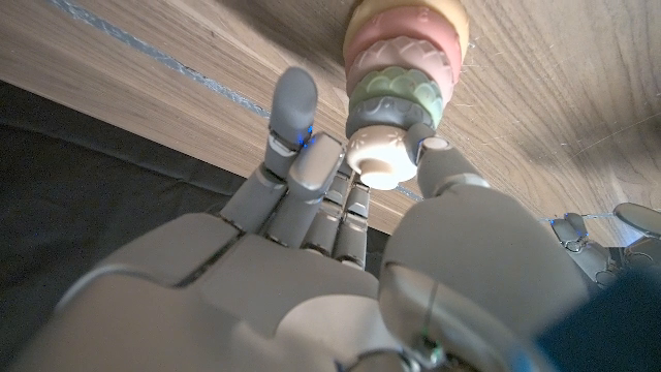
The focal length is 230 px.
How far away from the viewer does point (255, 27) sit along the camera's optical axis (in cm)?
19.5

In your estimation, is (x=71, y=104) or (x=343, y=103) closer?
(x=343, y=103)

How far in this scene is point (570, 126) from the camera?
22.8cm

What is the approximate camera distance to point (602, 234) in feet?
1.457

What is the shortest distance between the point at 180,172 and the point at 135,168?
0.067m

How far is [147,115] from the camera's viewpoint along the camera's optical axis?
0.357 m

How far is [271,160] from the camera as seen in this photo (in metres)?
0.094

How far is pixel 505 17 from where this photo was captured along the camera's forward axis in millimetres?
155

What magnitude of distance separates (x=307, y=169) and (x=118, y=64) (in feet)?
1.078

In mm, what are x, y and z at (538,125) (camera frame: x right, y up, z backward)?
(207, 64, -234)

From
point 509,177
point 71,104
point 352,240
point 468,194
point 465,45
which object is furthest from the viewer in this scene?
point 71,104

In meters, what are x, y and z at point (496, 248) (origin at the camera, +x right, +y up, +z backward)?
(0.037, -0.011, -0.052)

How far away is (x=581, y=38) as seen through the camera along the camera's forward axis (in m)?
0.158

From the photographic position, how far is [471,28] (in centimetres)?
16.5

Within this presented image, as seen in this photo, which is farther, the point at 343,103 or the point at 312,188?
the point at 343,103

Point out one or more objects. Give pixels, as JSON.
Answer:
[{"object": "green ring", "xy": [395, 91]}]

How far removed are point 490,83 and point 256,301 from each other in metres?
0.241

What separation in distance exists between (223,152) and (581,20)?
1.509ft
